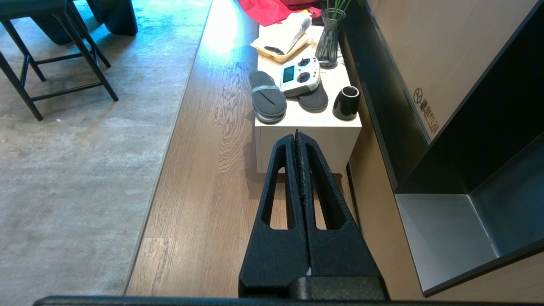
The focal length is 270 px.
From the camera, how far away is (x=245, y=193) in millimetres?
1253

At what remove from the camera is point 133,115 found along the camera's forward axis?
155.1 centimetres

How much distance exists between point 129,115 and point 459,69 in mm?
1556

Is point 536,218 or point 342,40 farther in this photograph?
point 342,40

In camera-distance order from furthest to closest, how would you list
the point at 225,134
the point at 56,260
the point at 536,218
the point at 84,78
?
the point at 84,78 → the point at 225,134 → the point at 56,260 → the point at 536,218

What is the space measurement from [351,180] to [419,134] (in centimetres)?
56.8

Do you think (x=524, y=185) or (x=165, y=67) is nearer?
(x=524, y=185)

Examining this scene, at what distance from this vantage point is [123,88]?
1.692m

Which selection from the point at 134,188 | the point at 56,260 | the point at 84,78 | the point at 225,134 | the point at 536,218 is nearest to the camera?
the point at 536,218

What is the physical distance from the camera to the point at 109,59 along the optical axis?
188.3cm

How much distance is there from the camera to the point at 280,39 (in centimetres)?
118.9

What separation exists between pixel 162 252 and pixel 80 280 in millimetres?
303

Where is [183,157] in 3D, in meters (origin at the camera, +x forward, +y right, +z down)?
(1.375, -0.446, 0.025)

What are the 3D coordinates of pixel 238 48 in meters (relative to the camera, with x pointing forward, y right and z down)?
(1.986, -0.245, -0.753)

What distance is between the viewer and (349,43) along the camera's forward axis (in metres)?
1.281

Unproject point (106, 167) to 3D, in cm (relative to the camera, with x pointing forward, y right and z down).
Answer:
(132.5, -80.9, 7.7)

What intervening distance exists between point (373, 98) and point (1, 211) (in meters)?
1.643

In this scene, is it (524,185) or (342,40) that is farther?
(342,40)

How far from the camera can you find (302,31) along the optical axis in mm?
1257

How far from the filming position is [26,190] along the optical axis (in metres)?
1.244

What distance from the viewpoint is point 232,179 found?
130.1 cm

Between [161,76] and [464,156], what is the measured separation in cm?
170.6

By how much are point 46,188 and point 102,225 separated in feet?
1.228
